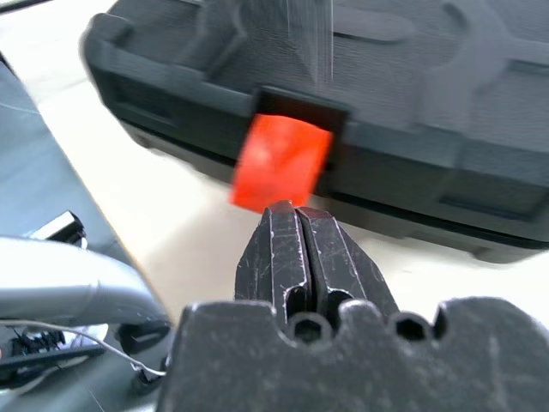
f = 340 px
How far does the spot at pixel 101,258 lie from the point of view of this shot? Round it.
43 cm
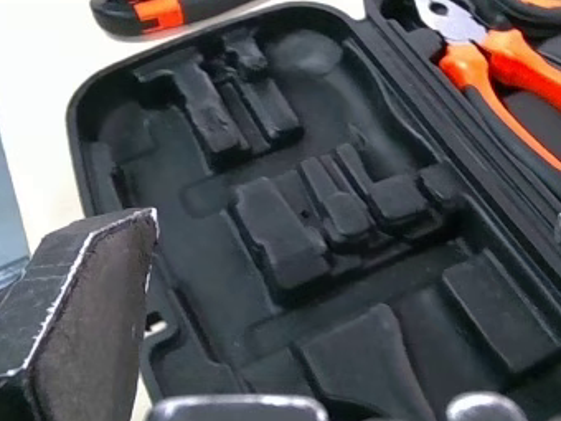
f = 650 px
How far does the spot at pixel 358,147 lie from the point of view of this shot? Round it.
28 cm
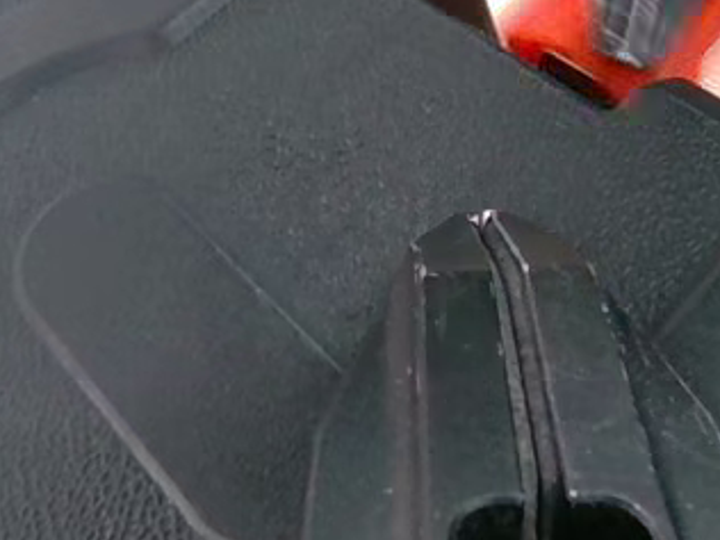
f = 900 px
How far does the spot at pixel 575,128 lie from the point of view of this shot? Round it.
11 cm
